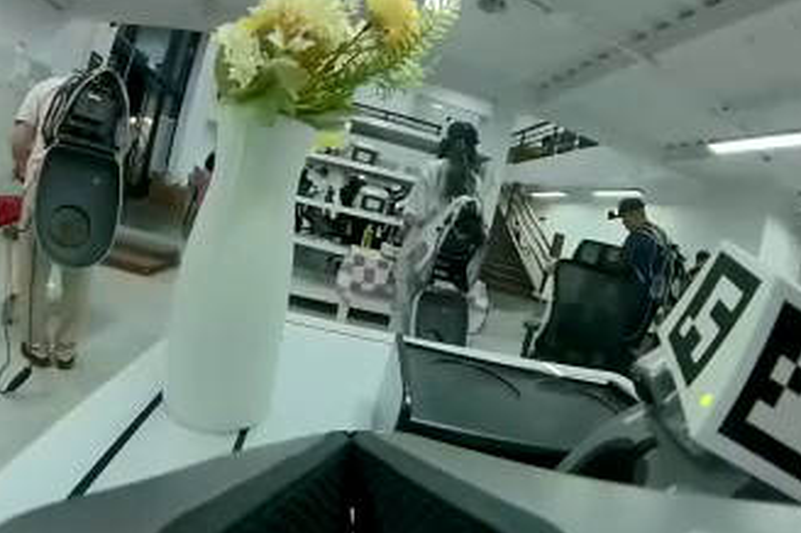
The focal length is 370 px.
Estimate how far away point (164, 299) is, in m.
2.756
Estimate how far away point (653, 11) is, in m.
1.891
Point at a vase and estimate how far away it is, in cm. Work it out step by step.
Location: (235, 270)
Edge pixels: (184, 261), (290, 280)
Size in the image = sqrt((290 - 184)**2 + (280 - 261)**2) = 108 px
Physical size ~ 7.8 cm
Depth = focal length * physical size / size in the image = 370 * 7.8 / 108 = 26.7 cm
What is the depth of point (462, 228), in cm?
172.4
